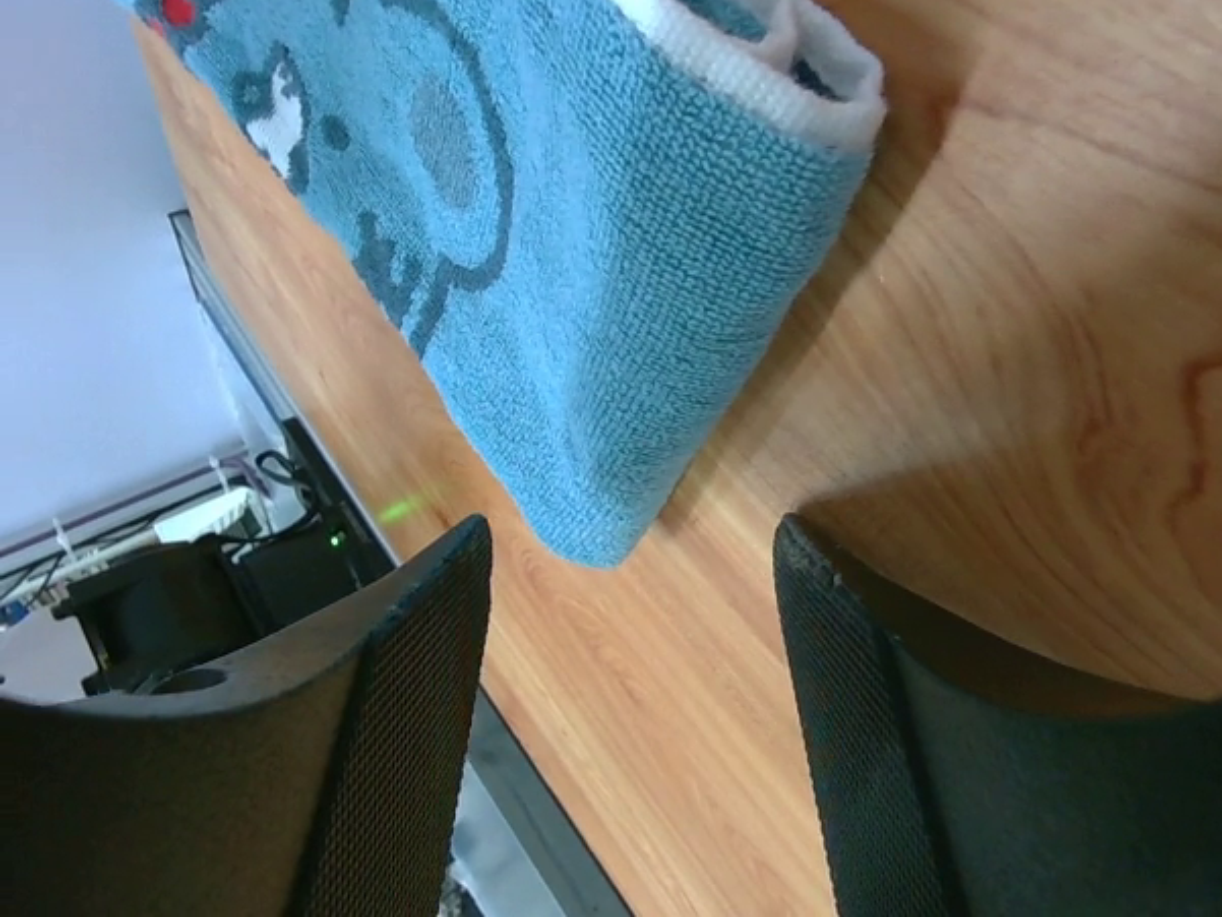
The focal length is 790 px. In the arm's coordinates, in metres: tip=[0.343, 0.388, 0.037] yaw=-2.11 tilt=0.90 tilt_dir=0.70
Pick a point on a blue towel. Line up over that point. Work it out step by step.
Blue towel: at (580, 155)
Spot straight below the gripper: (718, 486)
Gap right in the image ≈ -0.004 m
Gap up in the image ≈ 0.071 m
Image right, in the arm's axes = (cos(yaw), sin(yaw)) = (cos(-2.11), sin(-2.11)) = (-0.513, -0.858)
Image up, in the arm's axes = (-sin(yaw), cos(yaw)) = (0.858, -0.513)
Move = gap right × image right + gap up × image up = -0.004 × (-0.513, -0.858) + 0.071 × (0.858, -0.513) = (0.063, -0.033) m
New position = tip + move = (0.343, 0.388) + (0.063, -0.033) = (0.406, 0.355) m
Length of the move = √(0.063² + (-0.033)²) = 0.071 m
Lined up already (within 0.02 m)? 0.071 ≥ 0.02, so no
